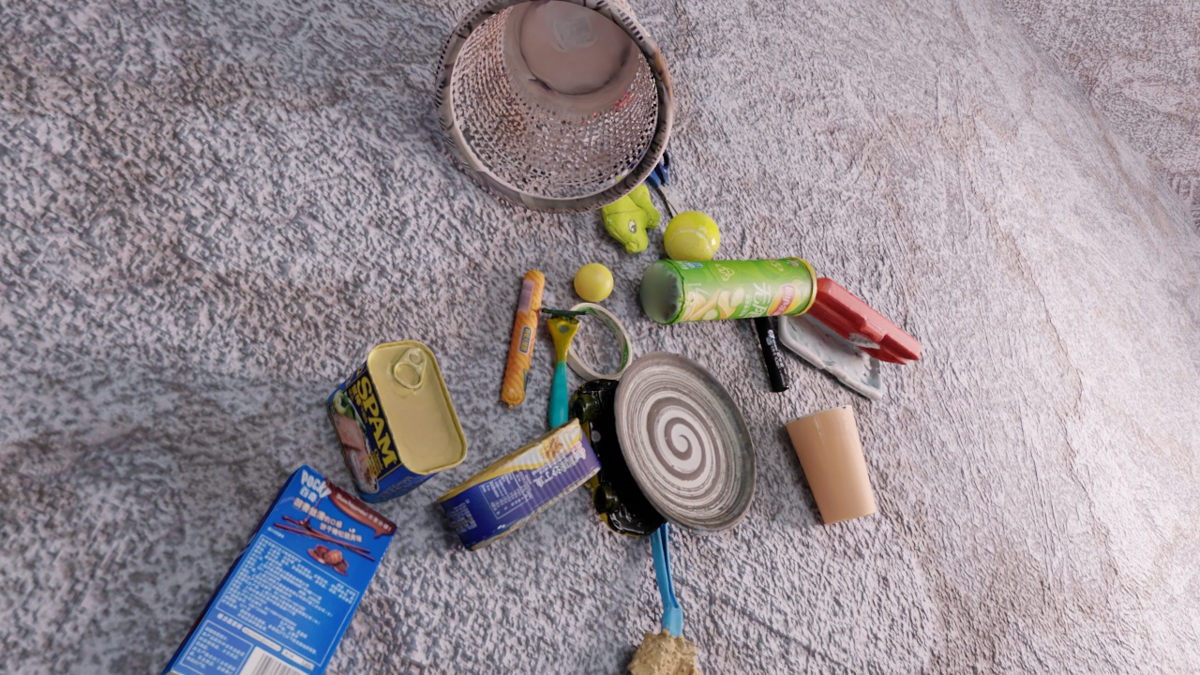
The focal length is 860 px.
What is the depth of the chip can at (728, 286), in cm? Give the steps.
Edge pixels: (640, 291), (817, 289)
Real span across the line of sight ≈ 20.1 cm
Span in pixels = √((817 − 640)² + (291 − 289)²) = 177 px
Depth = focal length × real span ÷ span in pixels = 860 × 20.1 ÷ 177 = 97.7 cm
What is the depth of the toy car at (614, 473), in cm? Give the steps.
Edge pixels: (585, 382), (637, 536)
Real span across the line of sight ≈ 15.0 cm
Span in pixels = √((637 − 585)² + (536 − 382)²) = 163 px
Depth = focal length × real span ÷ span in pixels = 860 × 15.0 ÷ 163 = 79.1 cm
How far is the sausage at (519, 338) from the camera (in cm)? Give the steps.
Edge pixels: (536, 269), (509, 407)
Real span across the line of sight ≈ 13.2 cm
Span in pixels = √((536 − 509)² + (407 − 269)²) = 141 px
Depth = focal length × real span ÷ span in pixels = 860 × 13.2 ÷ 141 = 80.5 cm
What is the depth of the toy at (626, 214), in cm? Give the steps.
Edge pixels: (614, 201), (644, 250)
Real span across the line of sight ≈ 6.5 cm
Span in pixels = √((644 − 614)² + (250 − 201)²) = 57 px
Depth = focal length × real span ÷ span in pixels = 860 × 6.5 ÷ 57 = 98.1 cm
